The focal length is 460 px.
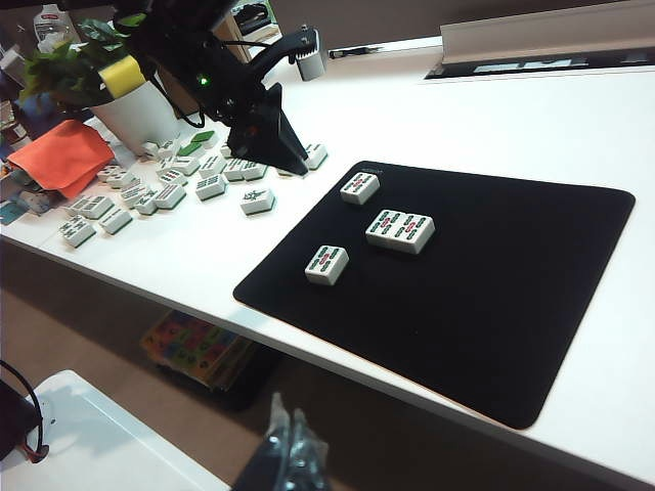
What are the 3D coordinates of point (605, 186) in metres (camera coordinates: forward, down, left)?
(0.498, -0.061, -0.289)

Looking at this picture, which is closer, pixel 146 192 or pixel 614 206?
pixel 614 206

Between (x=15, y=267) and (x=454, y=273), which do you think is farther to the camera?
(x=15, y=267)

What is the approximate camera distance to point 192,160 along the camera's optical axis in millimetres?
872

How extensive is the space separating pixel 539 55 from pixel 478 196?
37.6 centimetres

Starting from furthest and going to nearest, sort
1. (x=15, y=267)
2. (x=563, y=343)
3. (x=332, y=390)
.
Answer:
(x=15, y=267)
(x=332, y=390)
(x=563, y=343)

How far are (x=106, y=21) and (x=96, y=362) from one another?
1356 mm

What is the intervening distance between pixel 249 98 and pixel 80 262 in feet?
1.625

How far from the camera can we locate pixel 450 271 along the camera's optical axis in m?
0.477

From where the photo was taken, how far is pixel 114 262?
731 millimetres

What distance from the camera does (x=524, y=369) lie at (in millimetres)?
374

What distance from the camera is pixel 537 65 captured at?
745 mm

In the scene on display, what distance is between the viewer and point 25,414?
1.643 feet

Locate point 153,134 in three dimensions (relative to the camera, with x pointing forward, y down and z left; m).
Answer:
(1.004, -0.236, 0.388)

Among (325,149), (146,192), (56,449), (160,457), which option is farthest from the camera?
(146,192)

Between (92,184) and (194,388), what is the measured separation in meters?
0.806

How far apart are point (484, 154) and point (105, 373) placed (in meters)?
1.654

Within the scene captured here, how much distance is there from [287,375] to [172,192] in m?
0.850

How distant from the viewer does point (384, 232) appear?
525mm

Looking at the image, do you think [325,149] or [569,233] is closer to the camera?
[569,233]

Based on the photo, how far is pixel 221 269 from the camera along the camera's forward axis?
621 mm

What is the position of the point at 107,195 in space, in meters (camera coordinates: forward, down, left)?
(0.946, -0.098, 0.456)

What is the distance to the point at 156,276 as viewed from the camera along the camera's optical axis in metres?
0.662
